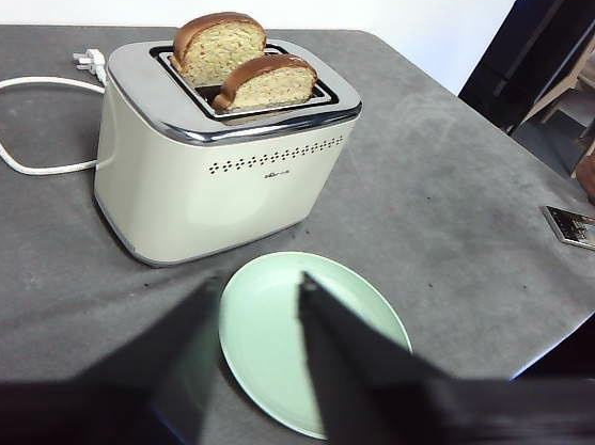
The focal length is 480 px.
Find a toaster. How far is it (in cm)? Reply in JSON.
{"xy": [197, 180], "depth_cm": 41.1}
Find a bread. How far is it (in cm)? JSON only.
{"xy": [216, 42], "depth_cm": 45.4}
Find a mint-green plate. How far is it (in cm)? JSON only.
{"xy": [261, 333], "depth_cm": 47.3}
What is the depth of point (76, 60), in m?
0.723
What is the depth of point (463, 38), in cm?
154.0
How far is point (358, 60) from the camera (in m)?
1.073
